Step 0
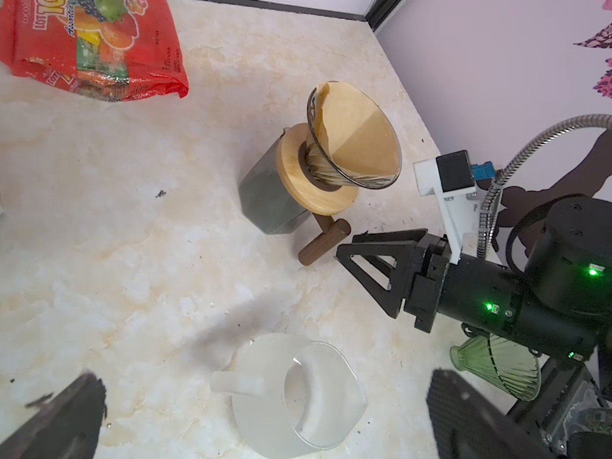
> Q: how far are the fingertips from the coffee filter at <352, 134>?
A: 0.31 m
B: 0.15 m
A: 0.31 m
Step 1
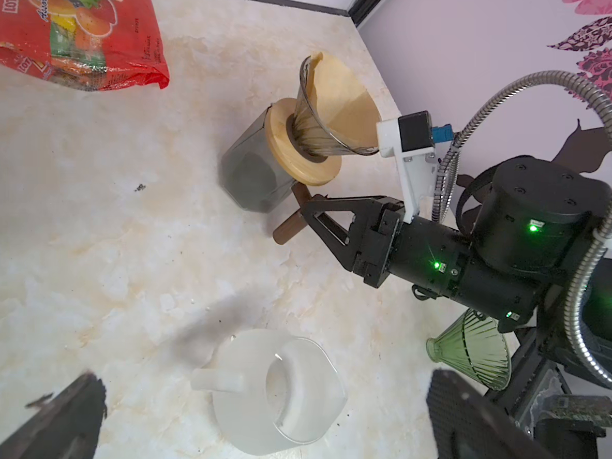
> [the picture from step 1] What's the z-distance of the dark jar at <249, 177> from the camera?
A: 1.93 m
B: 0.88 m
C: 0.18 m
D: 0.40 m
D: 0.40 m
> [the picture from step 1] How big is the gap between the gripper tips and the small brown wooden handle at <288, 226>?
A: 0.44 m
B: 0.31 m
B: 0.31 m
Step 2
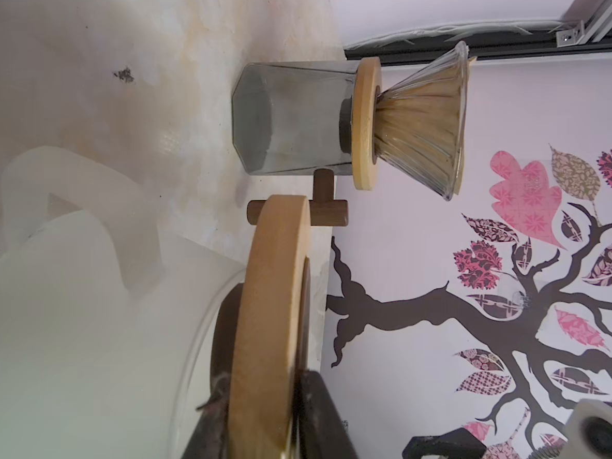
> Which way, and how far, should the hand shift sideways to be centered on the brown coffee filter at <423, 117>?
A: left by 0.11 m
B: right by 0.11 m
B: right by 0.11 m
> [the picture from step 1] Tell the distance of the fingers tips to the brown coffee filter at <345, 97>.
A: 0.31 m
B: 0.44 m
A: 0.31 m
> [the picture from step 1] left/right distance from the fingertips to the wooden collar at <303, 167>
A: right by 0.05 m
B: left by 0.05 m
A: right by 0.05 m
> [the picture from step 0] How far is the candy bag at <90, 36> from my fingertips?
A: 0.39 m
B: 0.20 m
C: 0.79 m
A: 0.39 m
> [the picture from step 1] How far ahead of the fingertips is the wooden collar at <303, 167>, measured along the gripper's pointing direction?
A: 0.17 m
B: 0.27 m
B: 0.27 m
